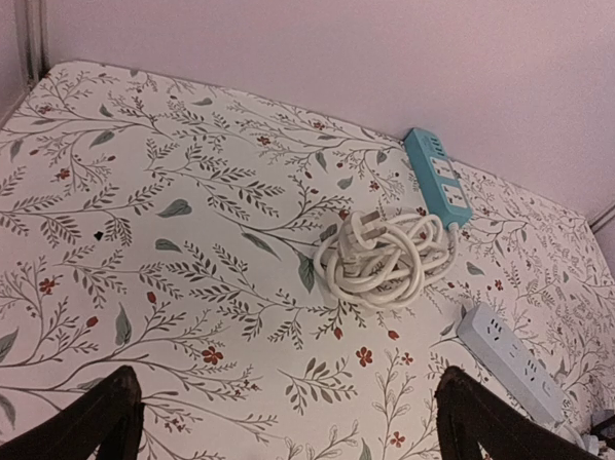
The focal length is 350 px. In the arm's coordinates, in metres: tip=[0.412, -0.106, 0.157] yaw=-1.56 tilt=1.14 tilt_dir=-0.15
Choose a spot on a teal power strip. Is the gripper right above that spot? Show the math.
Teal power strip: at (440, 187)
Spot straight below the gripper: (213, 424)
Error right in the picture ~ 0.244 m
Error up in the picture ~ 0.269 m
Picture right, in the arm's axes = (cos(yaw), sin(yaw)) = (cos(-1.56), sin(-1.56)) = (0.011, -1.000)
Picture up, in the arm's axes = (-sin(yaw), cos(yaw)) = (1.000, 0.011)
Move = error right * picture right + error up * picture up = 0.244 * (0.011, -1.000) + 0.269 * (1.000, 0.011) = (0.272, -0.241) m
Target = tip + move = (0.412, -0.106) + (0.272, -0.241) = (0.684, -0.347) m
Length of the move = sqrt(0.272**2 + (-0.241)**2) = 0.363 m
Lined up (within 0.02 m)? 0.363 >= 0.02, so no
